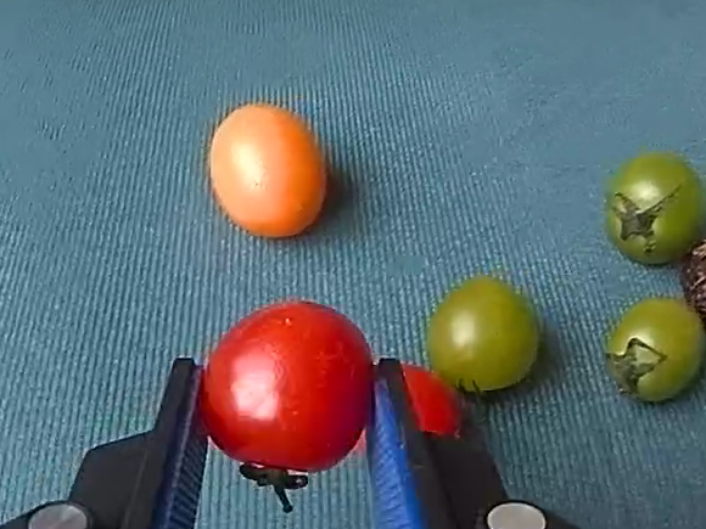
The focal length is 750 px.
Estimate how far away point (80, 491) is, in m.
0.089
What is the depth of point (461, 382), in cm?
18.4
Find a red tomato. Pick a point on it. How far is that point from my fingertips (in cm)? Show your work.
Where the fingertips would meet: at (279, 393), depth ≈ 13.1 cm
Red tomato: at (286, 386), depth ≈ 10.7 cm
Ahead = object depth − fingertip depth = 10.7 − 13.1 = -2.4 cm
Right of the fingertips ≈ 0.1 cm
Down from the fingertips ≈ -0.7 cm
Total distance = √(ahead² + right² + down²) = √((-2.4)² + 0.1² + (-0.7)²) = 2.5 cm
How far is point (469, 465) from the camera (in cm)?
9.4
